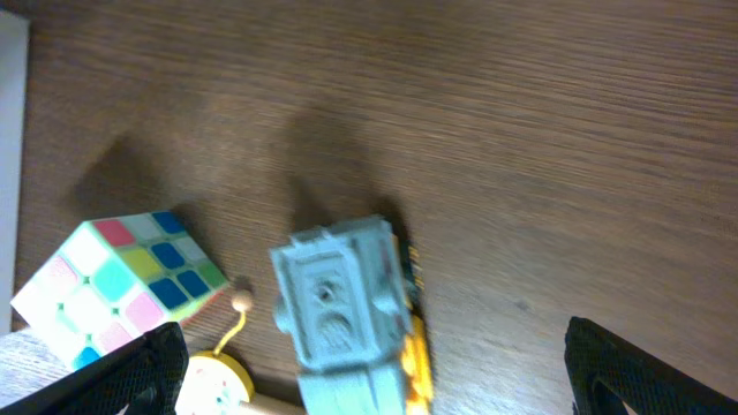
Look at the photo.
the cube fingertip range: 123 millimetres
